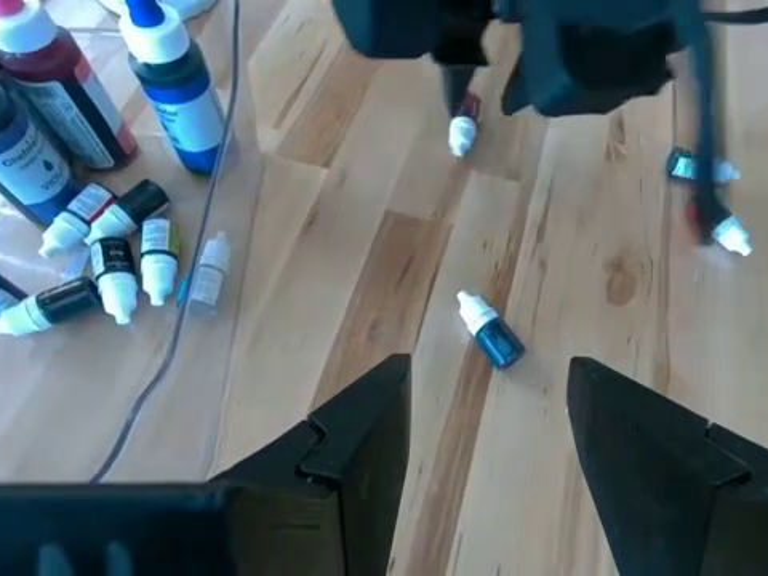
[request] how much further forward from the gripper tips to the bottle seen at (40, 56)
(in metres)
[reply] 0.176 m
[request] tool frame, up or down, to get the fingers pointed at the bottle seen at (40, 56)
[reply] up
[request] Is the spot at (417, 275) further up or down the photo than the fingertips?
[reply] up
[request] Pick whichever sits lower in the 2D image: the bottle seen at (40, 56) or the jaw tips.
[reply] the jaw tips
